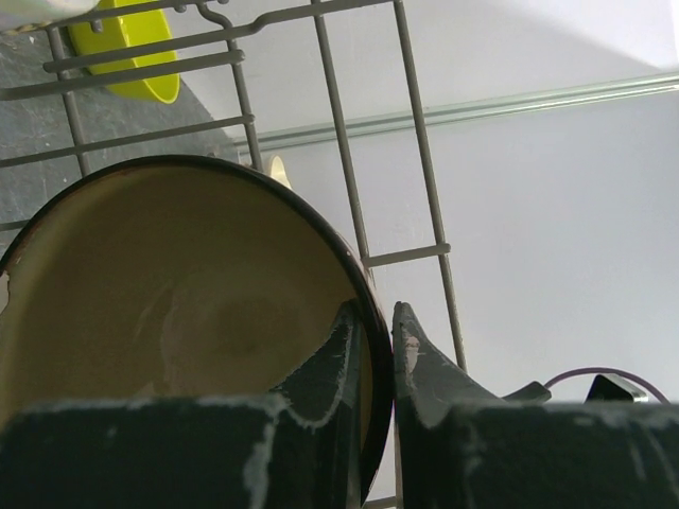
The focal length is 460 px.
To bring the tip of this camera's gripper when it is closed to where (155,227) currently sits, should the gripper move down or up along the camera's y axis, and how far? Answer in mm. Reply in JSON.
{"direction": "up", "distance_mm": 28}

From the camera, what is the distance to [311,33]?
62.5cm

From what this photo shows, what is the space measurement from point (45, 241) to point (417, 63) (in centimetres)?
70.8

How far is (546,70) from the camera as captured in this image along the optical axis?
818 mm

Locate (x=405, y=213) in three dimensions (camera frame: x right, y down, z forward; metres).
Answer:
(0.132, -0.080, 0.896)

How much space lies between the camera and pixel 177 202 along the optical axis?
155mm

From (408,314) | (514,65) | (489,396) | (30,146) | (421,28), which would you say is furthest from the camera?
(514,65)

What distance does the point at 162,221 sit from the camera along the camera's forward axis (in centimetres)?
16.0

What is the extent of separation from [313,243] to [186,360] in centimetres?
7.1

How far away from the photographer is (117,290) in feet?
0.557

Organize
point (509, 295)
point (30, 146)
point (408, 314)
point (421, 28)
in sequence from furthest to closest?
1. point (509, 295)
2. point (421, 28)
3. point (30, 146)
4. point (408, 314)

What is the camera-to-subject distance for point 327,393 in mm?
78

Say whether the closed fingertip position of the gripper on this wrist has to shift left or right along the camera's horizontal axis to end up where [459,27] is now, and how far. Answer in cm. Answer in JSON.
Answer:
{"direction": "right", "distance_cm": 16.7}

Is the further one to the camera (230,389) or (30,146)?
(30,146)

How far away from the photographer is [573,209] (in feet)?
2.866

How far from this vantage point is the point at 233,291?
16.6 cm

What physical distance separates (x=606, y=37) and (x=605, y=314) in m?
0.503

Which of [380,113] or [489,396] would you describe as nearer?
[489,396]

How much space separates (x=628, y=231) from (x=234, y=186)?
93.9 cm

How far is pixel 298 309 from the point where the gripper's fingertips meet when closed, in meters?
0.028

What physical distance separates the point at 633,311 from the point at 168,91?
87.5cm

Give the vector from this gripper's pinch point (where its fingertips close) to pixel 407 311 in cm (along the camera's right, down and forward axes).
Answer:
(0.7, -0.3, -1.7)

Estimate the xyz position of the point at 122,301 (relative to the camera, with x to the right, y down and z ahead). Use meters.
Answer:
(-0.077, 0.017, 0.171)

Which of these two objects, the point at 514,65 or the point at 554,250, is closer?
the point at 514,65

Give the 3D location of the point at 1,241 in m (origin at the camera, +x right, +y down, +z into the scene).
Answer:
(-0.188, -0.007, 0.275)

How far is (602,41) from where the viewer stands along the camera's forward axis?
74.8 cm

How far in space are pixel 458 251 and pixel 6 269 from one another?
31.43 inches
